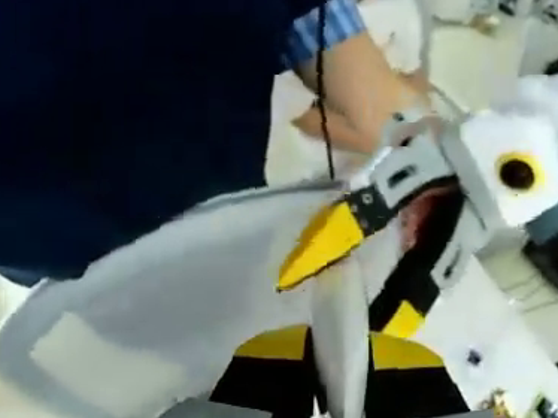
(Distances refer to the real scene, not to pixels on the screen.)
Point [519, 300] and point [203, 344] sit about 1412 millimeters from each other.
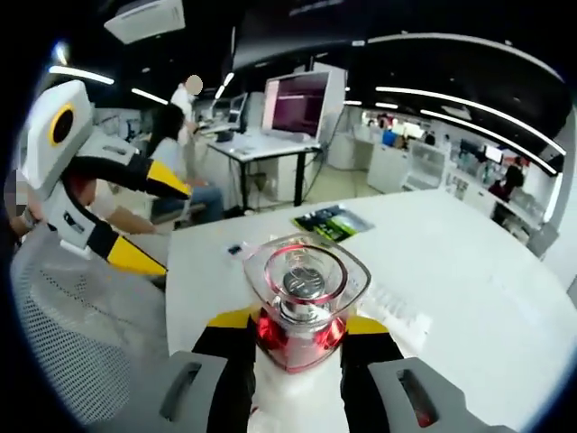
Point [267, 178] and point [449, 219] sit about 1884 millimeters from each other.
